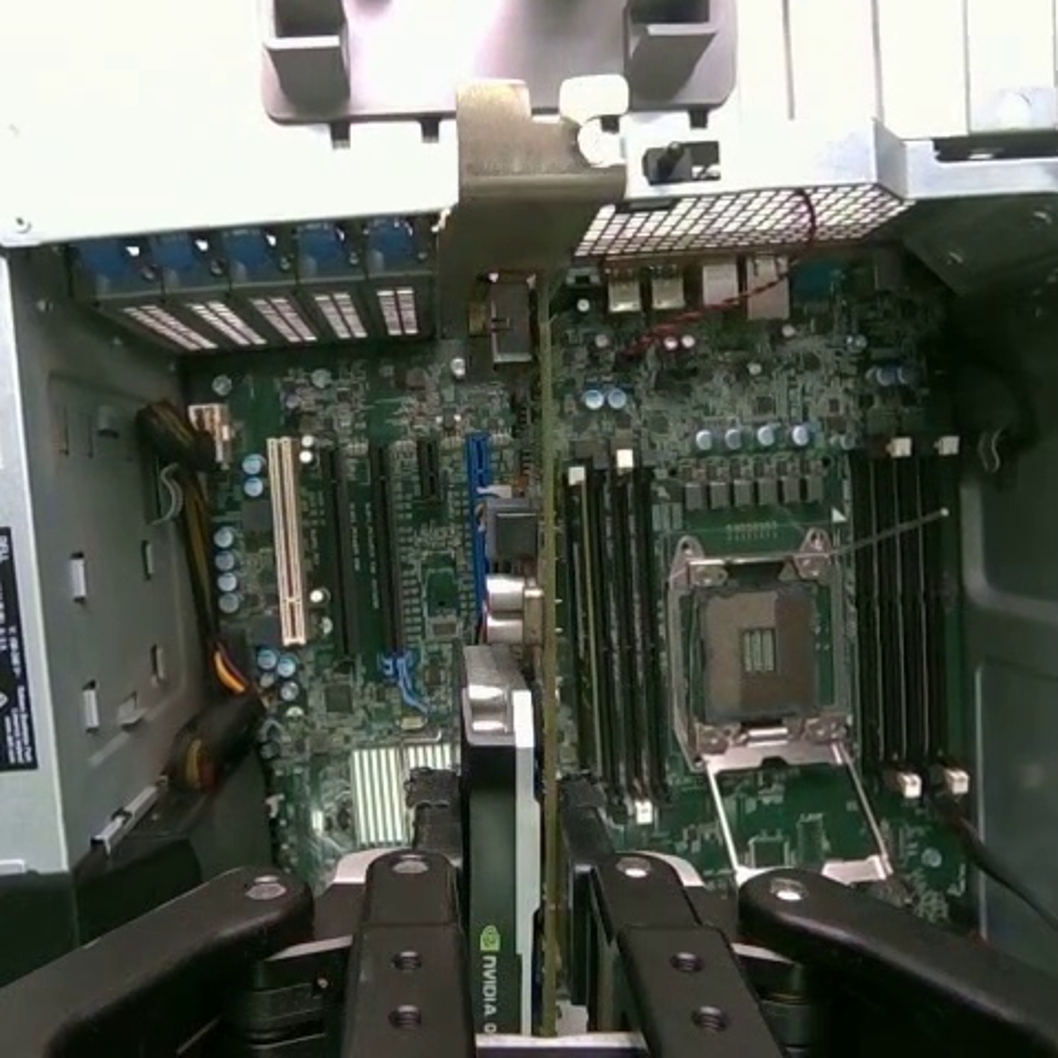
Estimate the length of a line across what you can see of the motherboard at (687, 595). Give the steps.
Physical size ≈ 31.7 cm
Edges: (222, 613), (956, 585)
Size in the image = √((956 − 222)² + (613 − 585)²) = 735 px
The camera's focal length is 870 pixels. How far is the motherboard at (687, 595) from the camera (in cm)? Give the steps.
Distance = focal length × physical size / size in the image = 870 × 31.7 / 735 = 37.5 cm
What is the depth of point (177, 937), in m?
0.092
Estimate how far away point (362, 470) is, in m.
0.368
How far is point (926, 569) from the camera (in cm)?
37.4
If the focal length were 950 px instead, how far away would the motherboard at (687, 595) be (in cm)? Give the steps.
Distance = focal length × physical size / size in the image = 950 × 31.7 / 735 = 41.0 cm
